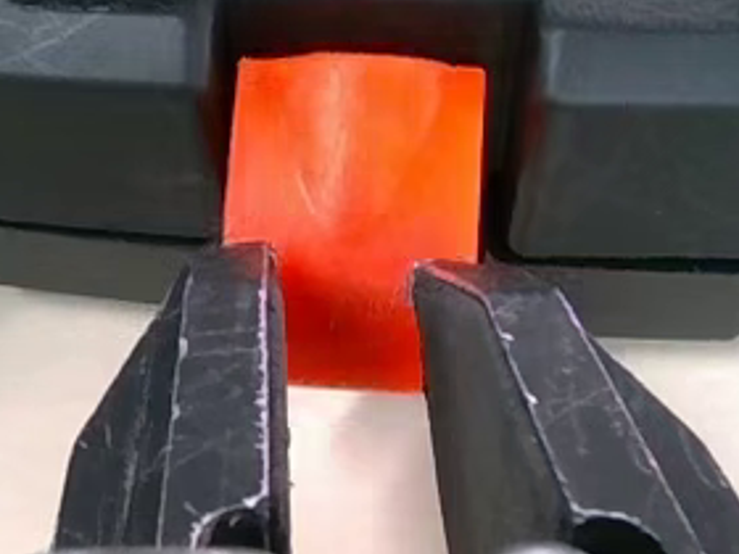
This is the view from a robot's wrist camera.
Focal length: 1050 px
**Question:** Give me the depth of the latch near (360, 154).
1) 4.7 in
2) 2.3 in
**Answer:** 1

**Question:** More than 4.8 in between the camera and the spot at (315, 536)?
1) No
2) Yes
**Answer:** 2

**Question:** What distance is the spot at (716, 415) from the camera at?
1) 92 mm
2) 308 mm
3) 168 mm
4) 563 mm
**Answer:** 3

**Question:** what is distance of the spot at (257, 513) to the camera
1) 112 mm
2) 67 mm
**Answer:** 2

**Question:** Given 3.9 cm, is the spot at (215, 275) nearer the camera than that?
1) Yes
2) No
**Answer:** 2

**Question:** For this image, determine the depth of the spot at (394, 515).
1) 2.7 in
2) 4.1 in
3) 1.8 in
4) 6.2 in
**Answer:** 4

